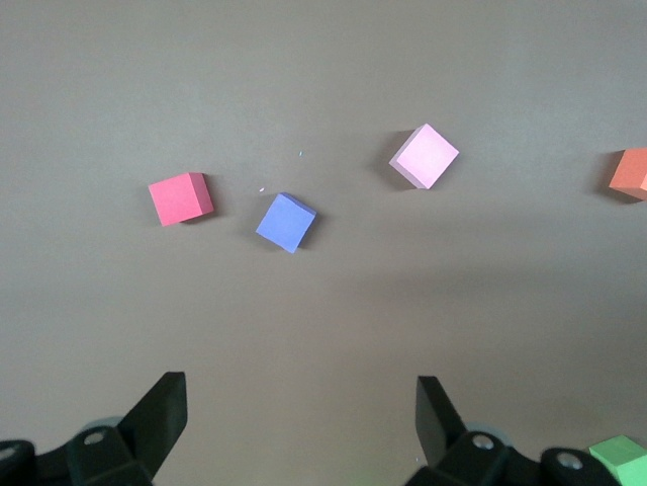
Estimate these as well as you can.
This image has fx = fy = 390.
Swiping on a touchscreen showing this image from the orange cube @ 630,177 straight over to the pink block @ 426,154, would the swipe go right or left?
A. left
B. right
=> A
If the image is revealed gradually from the bottom up, which of the green block @ 619,453 or the orange cube @ 630,177 appears first?
A. the green block
B. the orange cube
=> A
If the picture were mirrored horizontally, on which side of the green block @ 619,453 would the pink block @ 426,154 show up, left or right?
A. right
B. left
=> A
Cutting the print down the middle and keeping only the left piece, would you still have most of the orange cube @ 630,177?
A. yes
B. no
=> B
If you cut out the light blue cube @ 288,218 and the green block @ 619,453 and pasted them in a row reversing their left-to-right order, which would be leftmost, the green block @ 619,453 or the light blue cube @ 288,218?
A. the light blue cube
B. the green block
=> B
